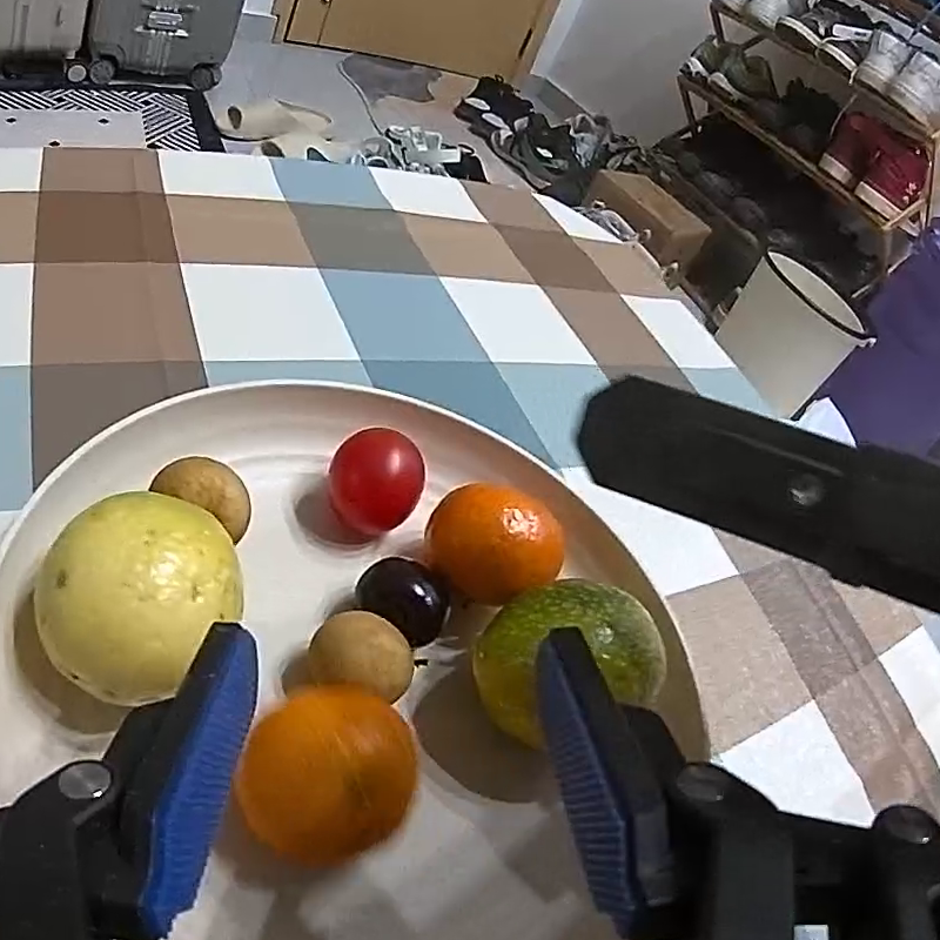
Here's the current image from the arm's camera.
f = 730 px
(1) Trimming the image upward from its lower edge, which of the red tomato @ (376, 481) or the green fruit @ (624, 642) is the first to be trimmed off?
(a) the green fruit
(b) the red tomato
Solution: (a) the green fruit
(2) Would turning the camera to the right make the shoe rack @ (854, 61) drift toward the edge of the frame?
(a) yes
(b) no
Solution: (b) no
(3) To check whether a tray fits between them, you run a ruler from the blurred orange @ (326, 774) toward the yellow guava. Which way in the picture does it point, left or right?
(a) left
(b) right
Solution: (a) left
(4) If I poke the blurred orange @ (326, 774) on its right side, will it slide toward the centre of the photo?
(a) yes
(b) no
Solution: (b) no
(5) Using pixel coordinates with the origin at the top-left corner, does the green fruit @ (624, 642) have a smaller x value than the red tomato @ (376, 481)?
(a) yes
(b) no
Solution: (b) no
(6) If the yellow guava swapped spots with whatever lies at the centre of the frame, would the centre item head right or left?
(a) right
(b) left
Solution: (b) left
